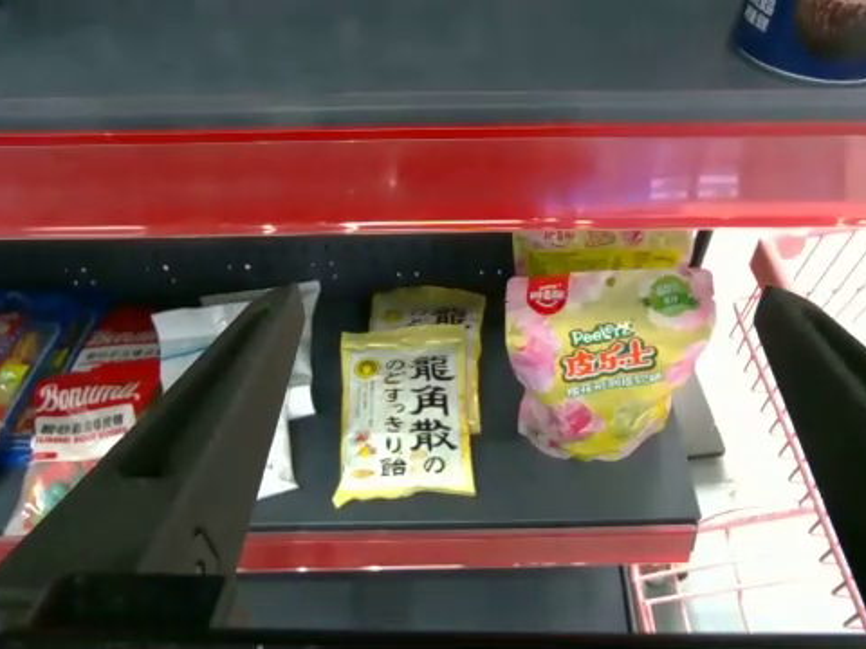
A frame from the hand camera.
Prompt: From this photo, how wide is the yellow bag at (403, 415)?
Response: About 4.8 in.

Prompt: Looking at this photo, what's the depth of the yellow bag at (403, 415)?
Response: Around 22.8 in.

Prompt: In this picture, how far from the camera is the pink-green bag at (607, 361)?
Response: Estimated at 19.5 in.

